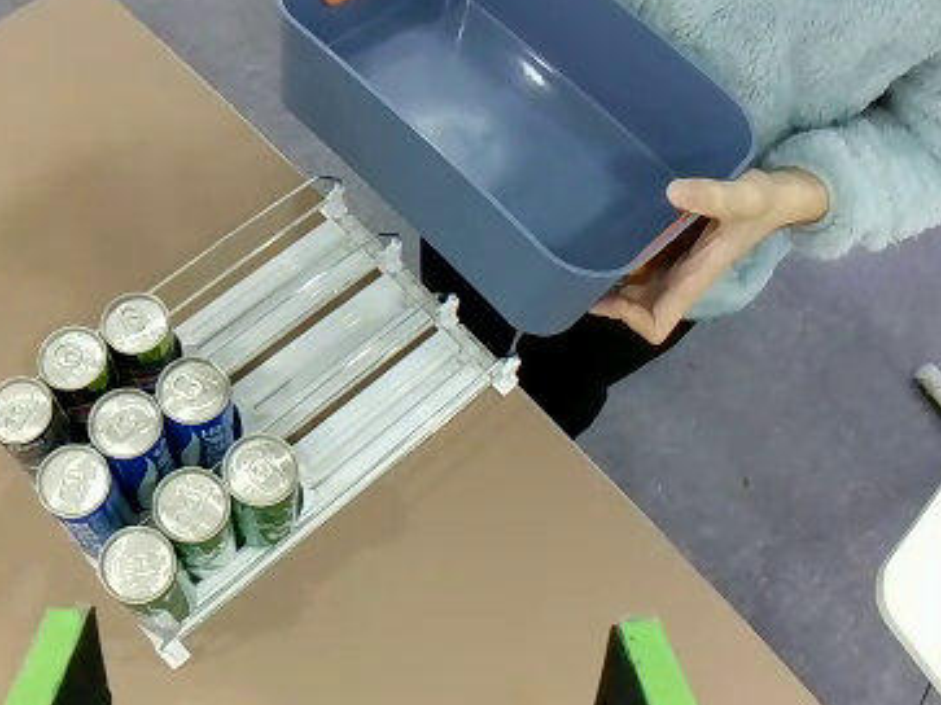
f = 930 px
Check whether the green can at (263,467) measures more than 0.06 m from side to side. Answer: no
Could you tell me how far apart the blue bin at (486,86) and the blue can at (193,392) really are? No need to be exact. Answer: about 0.31 m
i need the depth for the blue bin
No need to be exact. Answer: about 0.67 m
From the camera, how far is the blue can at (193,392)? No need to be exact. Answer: about 0.64 m
